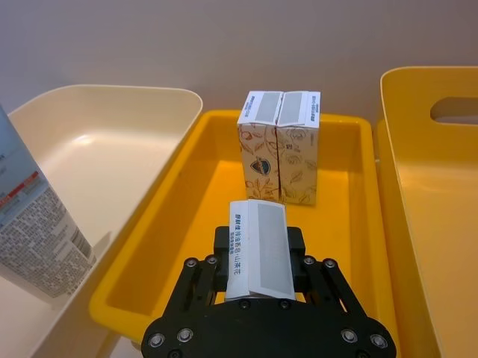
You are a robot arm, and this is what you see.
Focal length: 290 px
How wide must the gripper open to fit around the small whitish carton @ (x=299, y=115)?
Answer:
The span of the small whitish carton @ (x=299, y=115) from edge to edge is 1.3 inches.
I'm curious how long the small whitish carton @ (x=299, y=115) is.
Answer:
The true length of the small whitish carton @ (x=299, y=115), not its pixel size, is 4.4 inches.
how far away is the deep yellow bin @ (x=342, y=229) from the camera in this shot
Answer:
As far as I can tell, the deep yellow bin @ (x=342, y=229) is 11.3 inches from the camera.
